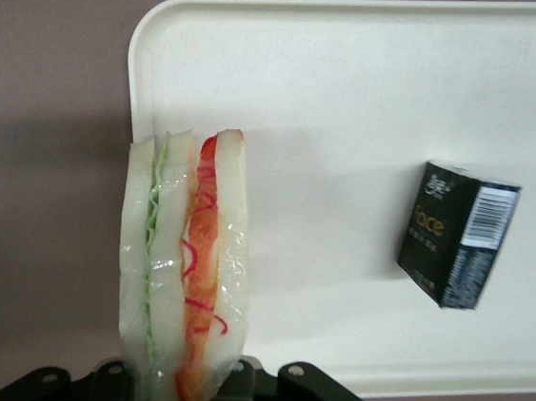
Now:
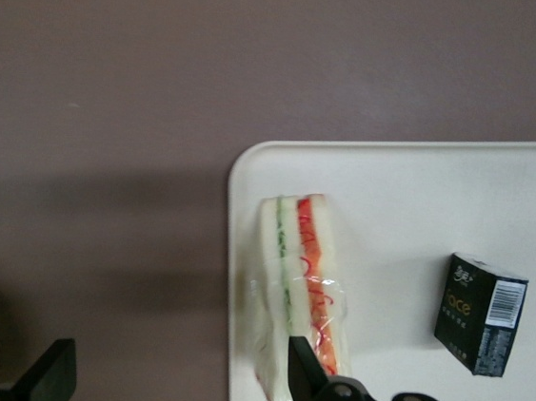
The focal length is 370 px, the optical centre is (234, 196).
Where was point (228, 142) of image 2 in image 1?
[127, 1]
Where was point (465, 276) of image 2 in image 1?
[440, 187]
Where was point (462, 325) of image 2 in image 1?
[432, 248]
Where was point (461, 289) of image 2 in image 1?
[434, 203]
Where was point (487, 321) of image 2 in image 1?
[464, 241]
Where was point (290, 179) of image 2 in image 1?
[215, 57]
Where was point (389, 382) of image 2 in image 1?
[341, 320]
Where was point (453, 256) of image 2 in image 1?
[427, 163]
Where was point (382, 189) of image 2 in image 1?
[339, 73]
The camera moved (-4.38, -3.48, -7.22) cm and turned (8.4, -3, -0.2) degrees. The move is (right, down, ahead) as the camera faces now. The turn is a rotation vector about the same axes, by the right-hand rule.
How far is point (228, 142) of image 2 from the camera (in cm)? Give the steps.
In image 1: (127, 1)
Lens distortion: small
Without the rotation = (127, 1) rotated by (-8.4, 3, 0.2) degrees = (154, 67)
Parallax in y = 67 - 142 = -75 px
Pixels from centre = 67 - 196 = -129 px
Depth = (focal length × move down - pixels from centre × move ahead) / parallax = (370 × (-3.48) - (-129) × (-7.22)) / (-75) = (-1287.6 - 931.38) / (-75) = -2218.98 / (-75) = 29.6 cm
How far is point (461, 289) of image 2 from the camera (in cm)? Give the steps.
In image 1: (434, 203)
Lens distortion: small
Without the rotation = (434, 203) rotated by (-8.4, 3, 0.2) degrees = (463, 260)
Parallax in y = 260 - 289 = -29 px
Pixels from centre = 260 - 196 = 64 px
Depth = (focal length × move down - pixels from centre × move ahead) / parallax = (370 × (-3.48) - 64 × (-7.22)) / (-29) = (-1287.6 - (-462.08)) / (-29) = -825.52 / (-29) = 28.5 cm
